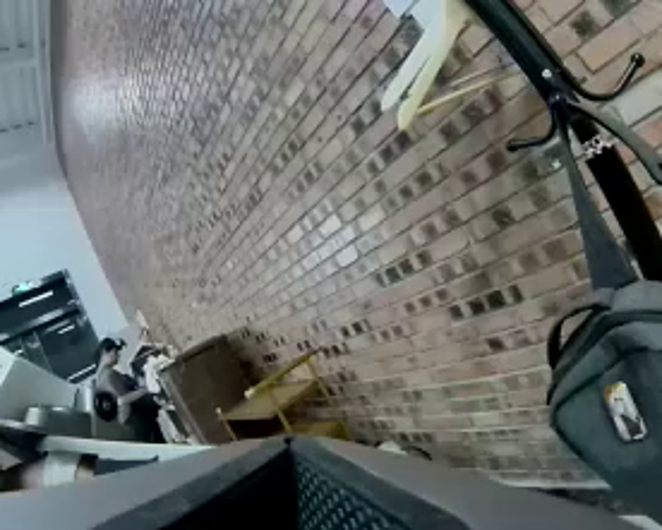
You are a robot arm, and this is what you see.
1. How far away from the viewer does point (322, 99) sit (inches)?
Approx. 42.2 inches.
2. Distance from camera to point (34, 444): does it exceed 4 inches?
Yes.
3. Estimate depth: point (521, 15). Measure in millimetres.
Approx. 450 millimetres.
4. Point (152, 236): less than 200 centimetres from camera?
No.
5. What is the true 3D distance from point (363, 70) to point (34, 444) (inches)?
Approx. 41.1 inches.
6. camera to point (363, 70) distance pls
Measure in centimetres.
Approx. 93.4 centimetres.
